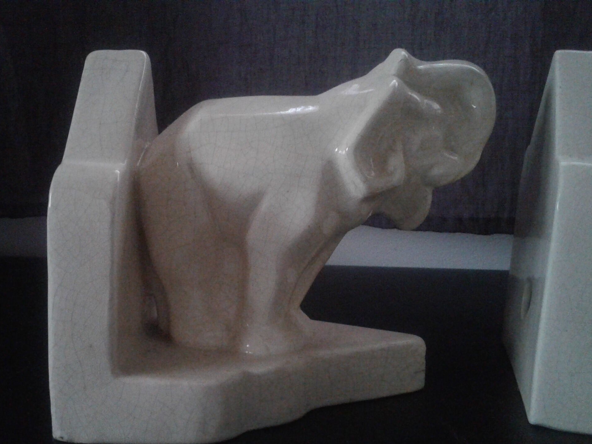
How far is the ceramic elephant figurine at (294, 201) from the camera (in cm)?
31.5
